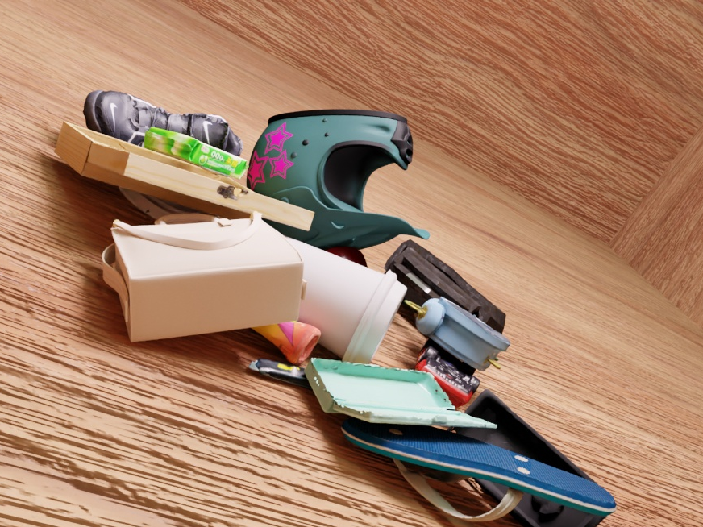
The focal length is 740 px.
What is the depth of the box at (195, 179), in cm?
93.5
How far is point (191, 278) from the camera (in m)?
0.75
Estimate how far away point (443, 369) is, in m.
0.98
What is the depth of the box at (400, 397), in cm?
81.8
